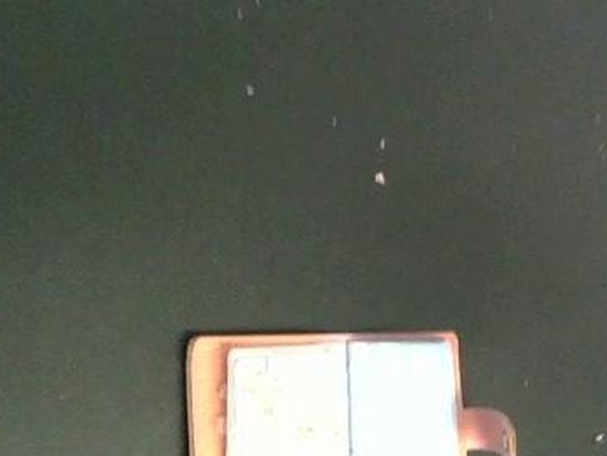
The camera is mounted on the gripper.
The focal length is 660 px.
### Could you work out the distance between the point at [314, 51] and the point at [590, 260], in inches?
Best guess: 10.2 inches.

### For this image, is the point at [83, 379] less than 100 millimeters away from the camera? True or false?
false

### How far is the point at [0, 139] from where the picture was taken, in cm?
The camera is 22.0 centimeters from the point at [0, 139].

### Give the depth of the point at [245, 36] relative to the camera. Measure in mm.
I'd say 288 millimeters.

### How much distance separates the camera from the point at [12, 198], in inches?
The depth is 8.6 inches.

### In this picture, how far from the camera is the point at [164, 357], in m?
Somewhere near 0.241 meters.

